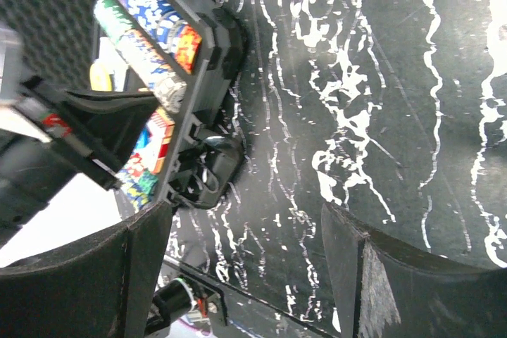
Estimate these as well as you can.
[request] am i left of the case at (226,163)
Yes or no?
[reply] no
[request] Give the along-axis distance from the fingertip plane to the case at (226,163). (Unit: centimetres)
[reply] 15.6cm
